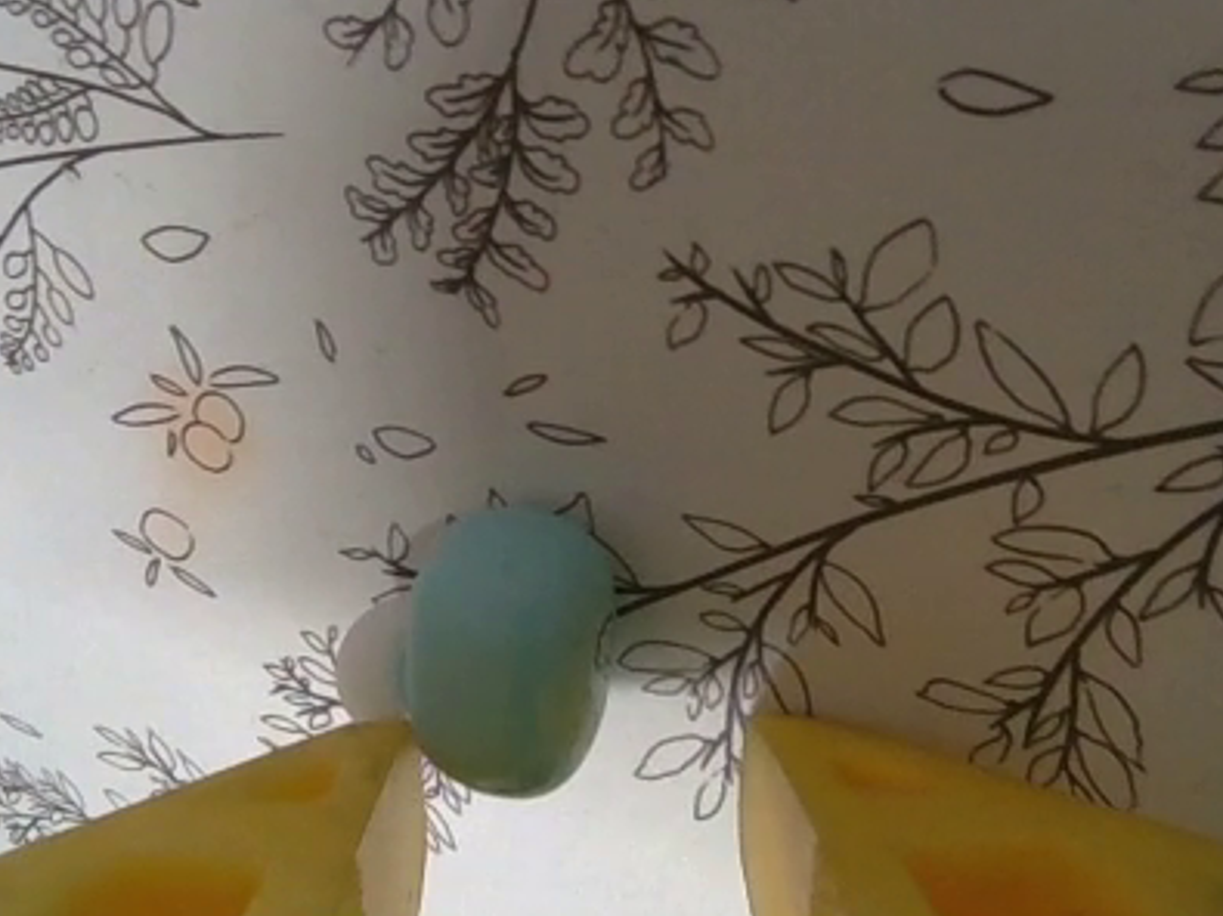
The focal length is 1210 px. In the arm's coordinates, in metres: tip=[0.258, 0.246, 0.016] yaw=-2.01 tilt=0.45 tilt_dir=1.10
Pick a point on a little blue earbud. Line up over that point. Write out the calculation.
Little blue earbud: at (506, 654)
Where the gripper would land: (584, 772)
Error right in the image ≈ -0.004 m
Error up in the image ≈ 0.015 m
Image right, in the arm's axes = (cos(yaw), sin(yaw)) = (cos(-2.01), sin(-2.01)) = (-0.425, -0.905)
Image up, in the arm's axes = (-sin(yaw), cos(yaw)) = (0.905, -0.425)
Move = error right * image right + error up * image up = -0.004 * (-0.425, -0.905) + 0.015 * (0.905, -0.425) = (0.015, -0.003) m
Goal = tip + move = (0.258, 0.246) + (0.015, -0.003) = (0.273, 0.243) m
Distance to move = sqrt(0.015^2 + (-0.003)^2) = 0.015 m
Already lined up (within 0.02 m)? 0.015 < 0.02, so yes
